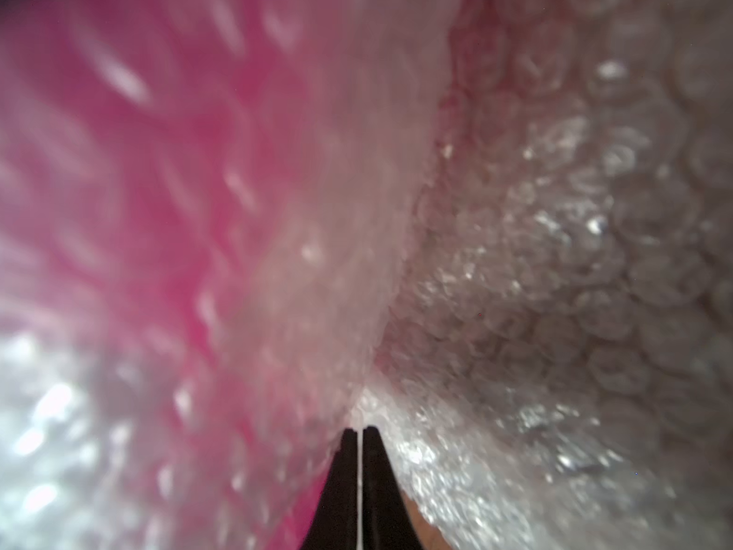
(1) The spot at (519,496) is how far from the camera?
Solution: 8.8 centimeters
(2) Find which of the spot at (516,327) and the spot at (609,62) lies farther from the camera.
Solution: The spot at (516,327)
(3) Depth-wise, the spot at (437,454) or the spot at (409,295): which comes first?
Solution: The spot at (409,295)
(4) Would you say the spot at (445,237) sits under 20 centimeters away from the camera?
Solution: Yep
